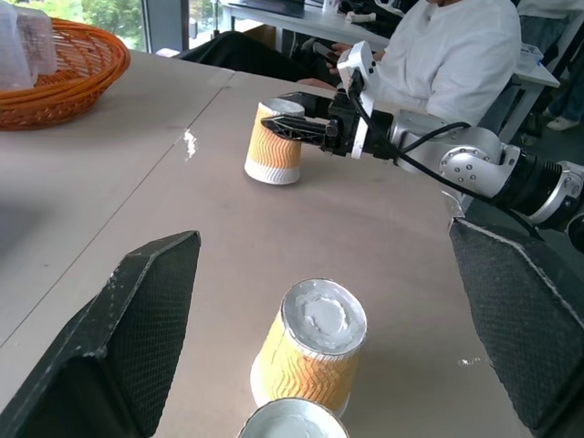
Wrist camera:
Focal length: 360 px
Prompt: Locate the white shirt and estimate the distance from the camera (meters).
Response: (446, 54), 0.840 m

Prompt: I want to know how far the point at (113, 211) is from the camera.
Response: ~0.359 m

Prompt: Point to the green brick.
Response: I can't answer that: there isn't a green brick in the photo.

